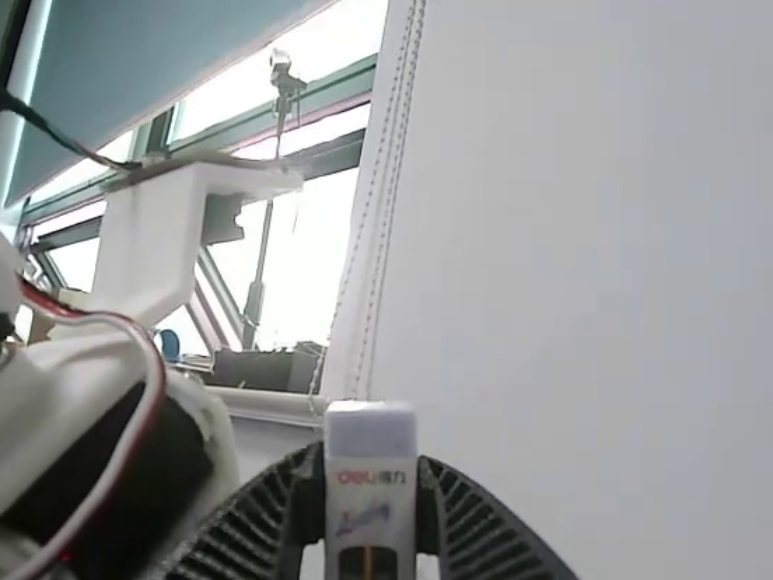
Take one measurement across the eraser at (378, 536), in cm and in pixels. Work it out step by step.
Actual size ~ 1.8 cm
Opposite edges: (325, 536), (415, 536)
Apparent size = 415 - 325 = 90 px
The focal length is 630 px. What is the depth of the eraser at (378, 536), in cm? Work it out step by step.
Distance from the camera = focal length * actual size / apparent size = 630 * 1.8 / 90 = 12.6 cm
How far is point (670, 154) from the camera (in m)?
0.488
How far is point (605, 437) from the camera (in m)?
0.476
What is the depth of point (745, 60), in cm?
46.4
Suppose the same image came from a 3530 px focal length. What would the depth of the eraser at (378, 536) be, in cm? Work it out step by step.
Distance from the camera = focal length * actual size / apparent size = 3530 * 1.8 / 90 = 70.6 cm
